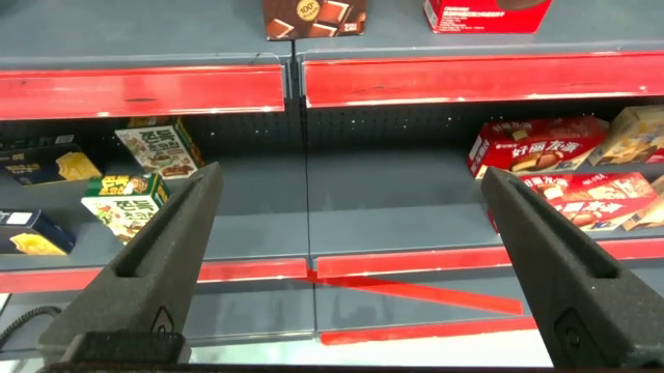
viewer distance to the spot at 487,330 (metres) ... 1.000
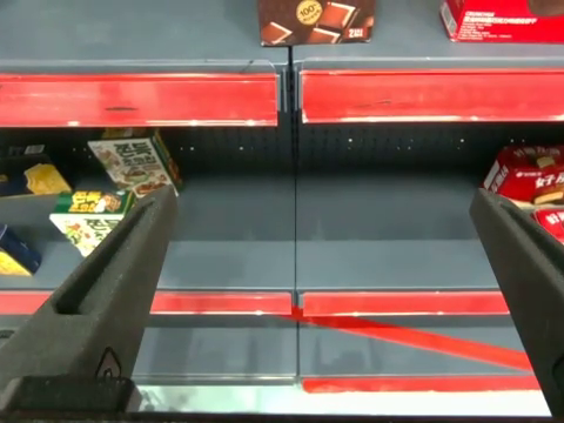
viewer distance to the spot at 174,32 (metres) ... 0.336
